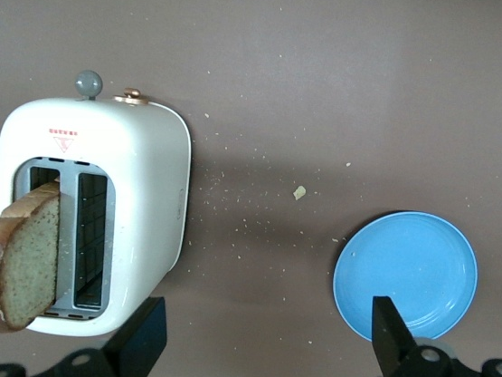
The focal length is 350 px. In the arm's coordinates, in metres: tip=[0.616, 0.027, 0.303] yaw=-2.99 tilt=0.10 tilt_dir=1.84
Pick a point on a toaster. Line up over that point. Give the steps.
Toaster: pixel (95, 213)
Spot straight below the gripper: (281, 173)
Gap right in the picture ≈ -0.182 m
Gap up in the picture ≈ -0.011 m
Picture right, in the arm's axes = (cos(yaw), sin(yaw)) = (cos(-2.99), sin(-2.99)) = (-0.989, -0.151)
Picture up, in the arm's axes = (-sin(yaw), cos(yaw)) = (0.151, -0.989)
Move = gap right · picture right + gap up · picture up = -0.182 · (-0.989, -0.151) + (-0.011) · (0.151, -0.989) = (0.178, 0.038) m
Target = tip + move = (0.616, 0.027) + (0.178, 0.038) = (0.794, 0.065) m
Distance to move = √(0.178² + 0.038²) = 0.182 m
Lined up to begin with (within 0.02 m)? 0.182 ≥ 0.02, so no
